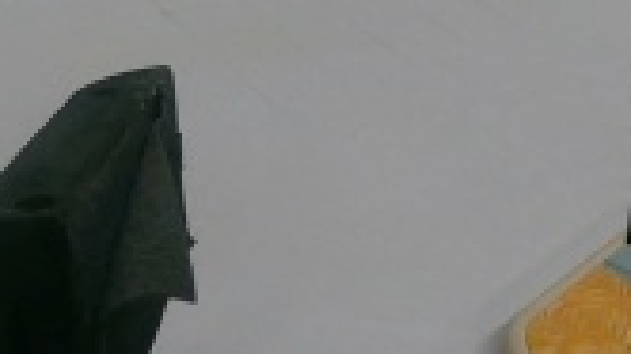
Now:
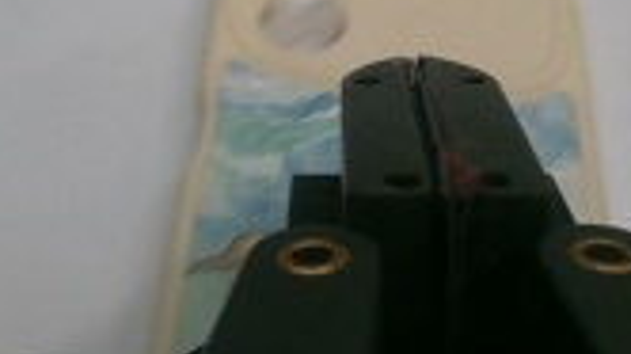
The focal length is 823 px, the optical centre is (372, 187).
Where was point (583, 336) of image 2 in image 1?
on the gripper
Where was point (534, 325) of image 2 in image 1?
on the gripper
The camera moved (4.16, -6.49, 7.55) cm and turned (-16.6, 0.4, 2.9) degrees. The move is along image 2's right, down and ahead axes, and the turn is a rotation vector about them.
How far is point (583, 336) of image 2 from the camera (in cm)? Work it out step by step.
In image 1: it moves with the camera, so can't triangulate
Depth by eye ≈ 6.8 cm
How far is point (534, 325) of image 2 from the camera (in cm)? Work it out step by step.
In image 1: it moves with the camera, so can't triangulate
Depth by eye ≈ 8.1 cm
